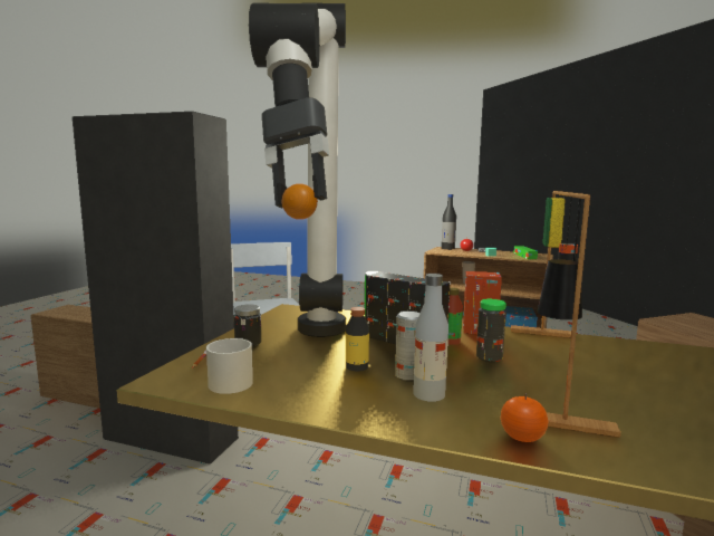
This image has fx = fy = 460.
1. how far away is the jar near <248, 324> from the spot at pixel <309, 322>
(a) 11.5 centimeters
(b) 26.3 centimeters
(c) 17.4 centimeters
c
2. The jar near <248, 324> is how far from the camera?
(a) 73.1 centimeters
(b) 162.1 centimeters
(c) 49.1 centimeters
(d) 108.9 centimeters
d
3. What's the straight distance from the box near <479, 292> over to the can near <405, 345>?
(a) 37.9 centimeters
(b) 63.3 centimeters
a
4. Which would the camera see as farther away: the box near <479, 292> or the bottle near <357, 341>?
(a) the box
(b) the bottle
a
5. What is the depth value of the can near <405, 345>?
(a) 47.3 centimeters
(b) 91.3 centimeters
b
6. Please report the distance between the lens and the spot at pixel <223, 386>.
(a) 142.2 centimeters
(b) 86.2 centimeters
(c) 386.9 centimeters
(d) 234.6 centimeters
b
